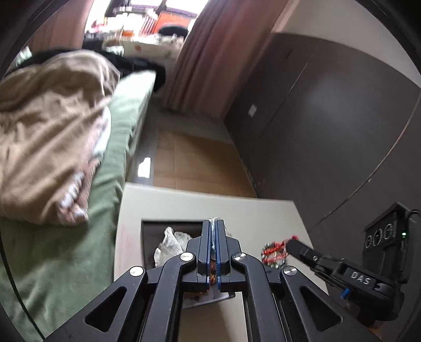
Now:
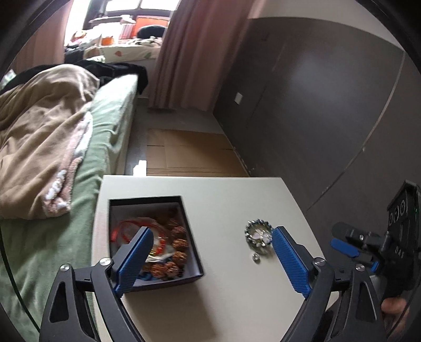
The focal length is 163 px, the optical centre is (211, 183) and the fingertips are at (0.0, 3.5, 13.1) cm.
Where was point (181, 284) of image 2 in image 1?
[206, 306]
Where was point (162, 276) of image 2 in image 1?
[193, 299]
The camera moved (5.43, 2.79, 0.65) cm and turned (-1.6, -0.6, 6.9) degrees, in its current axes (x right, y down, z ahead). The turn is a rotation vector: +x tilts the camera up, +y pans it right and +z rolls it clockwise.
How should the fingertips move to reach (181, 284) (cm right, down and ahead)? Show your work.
In image 1: (206, 306)
Lens distortion: too large to triangulate
Depth by eye ≈ 18.4 cm
Right of the camera ≈ -4.0 cm
Down from the camera ≈ 13.6 cm
From the fingertips = (right, down, depth) - fingertips = (-4.0, 13.6, 18.4) - (0.0, 3.5, 13.1) = (-4.0, 10.1, 5.3) cm
Would the fingertips close on that exact spot? no
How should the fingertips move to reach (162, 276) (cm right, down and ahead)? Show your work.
In image 1: (193, 299)
Lens distortion: too large to triangulate
Depth by eye ≈ 16.9 cm
Right of the camera ≈ -6.0 cm
Down from the camera ≈ 11.5 cm
From the fingertips = (right, down, depth) - fingertips = (-6.0, 11.5, 16.9) - (0.0, 3.5, 13.1) = (-6.0, 8.0, 3.8) cm
Would the fingertips close on that exact spot? no
